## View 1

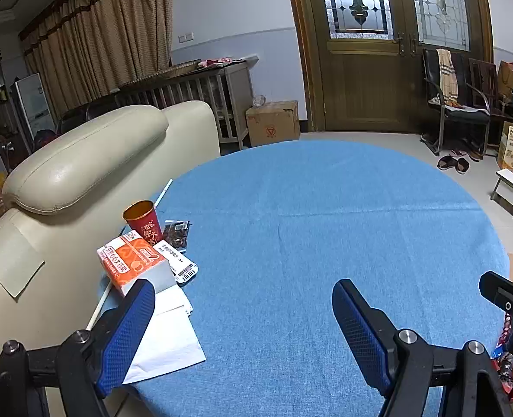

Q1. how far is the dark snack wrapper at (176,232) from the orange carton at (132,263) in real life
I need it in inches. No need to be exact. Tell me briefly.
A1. My estimate is 7 inches.

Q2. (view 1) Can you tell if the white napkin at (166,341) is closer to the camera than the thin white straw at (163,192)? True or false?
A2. True.

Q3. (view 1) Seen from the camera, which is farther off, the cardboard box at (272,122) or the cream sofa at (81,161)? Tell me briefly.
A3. The cardboard box sits farther back.

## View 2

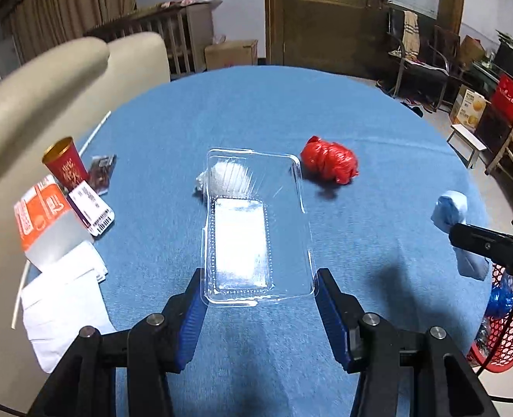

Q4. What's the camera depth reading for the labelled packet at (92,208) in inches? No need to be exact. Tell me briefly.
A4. Its depth is about 11 inches.

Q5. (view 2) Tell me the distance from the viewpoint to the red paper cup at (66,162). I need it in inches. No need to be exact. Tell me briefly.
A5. 11 inches from the camera.

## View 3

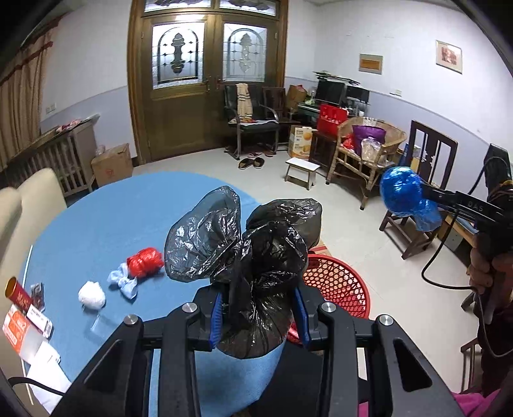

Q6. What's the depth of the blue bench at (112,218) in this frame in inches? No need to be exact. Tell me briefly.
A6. Approximately 19 inches.

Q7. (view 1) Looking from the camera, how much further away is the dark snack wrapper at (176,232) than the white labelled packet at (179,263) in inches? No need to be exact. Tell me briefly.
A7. By about 3 inches.

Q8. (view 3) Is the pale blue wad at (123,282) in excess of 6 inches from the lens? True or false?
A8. True.

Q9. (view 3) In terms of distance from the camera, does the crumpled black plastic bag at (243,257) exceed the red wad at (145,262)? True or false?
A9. False.

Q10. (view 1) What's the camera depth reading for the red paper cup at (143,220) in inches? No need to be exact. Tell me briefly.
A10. The red paper cup at (143,220) sits about 19 inches away.

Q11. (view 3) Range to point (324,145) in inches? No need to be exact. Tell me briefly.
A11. Its depth is about 75 inches.

